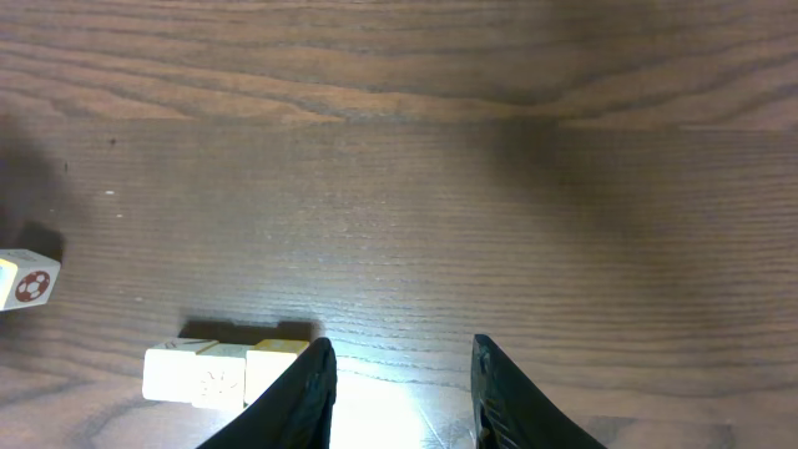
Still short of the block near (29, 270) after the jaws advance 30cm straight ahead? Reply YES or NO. NO
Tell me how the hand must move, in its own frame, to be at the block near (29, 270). Left 23.1cm / down 6.1cm / forward 14.3cm
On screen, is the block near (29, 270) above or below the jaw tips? Above
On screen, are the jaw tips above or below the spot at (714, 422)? Above
